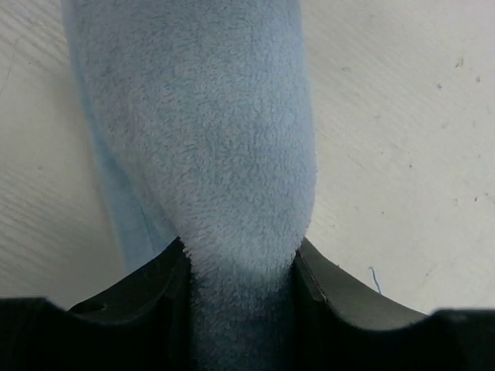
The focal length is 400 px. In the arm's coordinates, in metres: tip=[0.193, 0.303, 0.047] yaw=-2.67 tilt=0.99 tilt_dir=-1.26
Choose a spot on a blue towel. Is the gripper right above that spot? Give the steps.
Blue towel: at (184, 30)
Spot straight below the gripper: (243, 234)
Error right in the picture ≈ -0.025 m
Error up in the picture ≈ 0.063 m
Picture right, in the arm's axes = (cos(yaw), sin(yaw)) = (cos(-2.67), sin(-2.67)) = (-0.891, -0.454)
Picture up, in the arm's axes = (-sin(yaw), cos(yaw)) = (0.454, -0.891)
Move = error right · picture right + error up · picture up = -0.025 · (-0.891, -0.454) + 0.063 · (0.454, -0.891) = (0.051, -0.045) m
New position = tip + move = (0.193, 0.303) + (0.051, -0.045) = (0.244, 0.258) m
Distance to move = √(0.051² + (-0.045)²) = 0.068 m
Lined up (within 0.02 m)? 0.068 ≥ 0.02, so no
